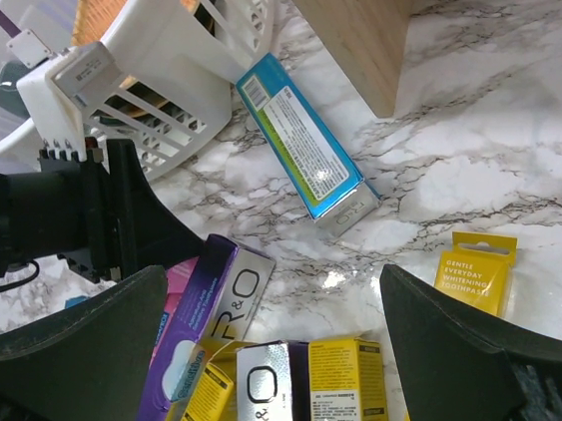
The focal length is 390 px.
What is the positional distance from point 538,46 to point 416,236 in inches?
6.28

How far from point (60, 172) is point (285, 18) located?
30.8 cm

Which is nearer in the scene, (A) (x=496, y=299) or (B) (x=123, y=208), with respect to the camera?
(A) (x=496, y=299)

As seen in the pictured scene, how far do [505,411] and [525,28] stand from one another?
311mm

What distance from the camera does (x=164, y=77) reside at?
347 millimetres

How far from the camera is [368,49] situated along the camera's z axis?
0.283 metres

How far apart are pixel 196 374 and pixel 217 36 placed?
29.4 centimetres

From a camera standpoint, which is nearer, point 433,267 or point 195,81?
point 433,267

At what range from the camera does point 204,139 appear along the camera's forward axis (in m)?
0.428

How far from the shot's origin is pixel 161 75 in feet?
1.130

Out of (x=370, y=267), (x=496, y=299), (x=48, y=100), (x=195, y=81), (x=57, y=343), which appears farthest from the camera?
(x=195, y=81)

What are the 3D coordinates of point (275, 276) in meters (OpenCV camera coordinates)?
(-0.005, 0.058, 0.338)

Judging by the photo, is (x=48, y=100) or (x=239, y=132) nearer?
(x=48, y=100)

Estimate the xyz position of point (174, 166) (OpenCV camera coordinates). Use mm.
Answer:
(-122, -51, 452)

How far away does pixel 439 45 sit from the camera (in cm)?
32.1

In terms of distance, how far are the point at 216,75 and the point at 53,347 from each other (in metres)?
0.354

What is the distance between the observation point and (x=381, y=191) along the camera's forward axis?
307mm

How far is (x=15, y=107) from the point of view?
1.646 feet

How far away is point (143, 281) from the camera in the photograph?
5.03 inches

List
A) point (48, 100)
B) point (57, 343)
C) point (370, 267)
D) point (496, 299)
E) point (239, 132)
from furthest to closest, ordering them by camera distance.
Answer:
1. point (239, 132)
2. point (370, 267)
3. point (48, 100)
4. point (496, 299)
5. point (57, 343)

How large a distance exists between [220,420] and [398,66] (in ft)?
1.029

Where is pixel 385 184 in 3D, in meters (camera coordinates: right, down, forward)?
(0.082, -0.021, 0.308)

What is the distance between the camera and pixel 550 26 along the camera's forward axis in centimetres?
27.5
